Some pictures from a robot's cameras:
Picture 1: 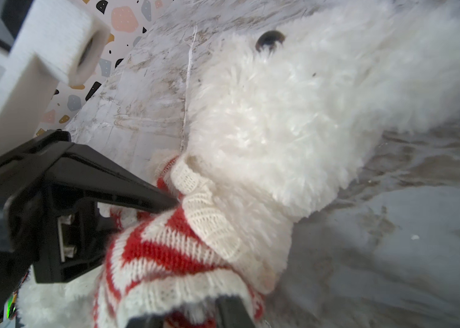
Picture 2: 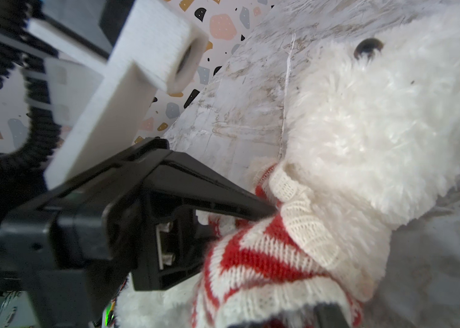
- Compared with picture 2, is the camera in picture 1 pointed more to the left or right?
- right
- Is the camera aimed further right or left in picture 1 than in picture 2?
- right
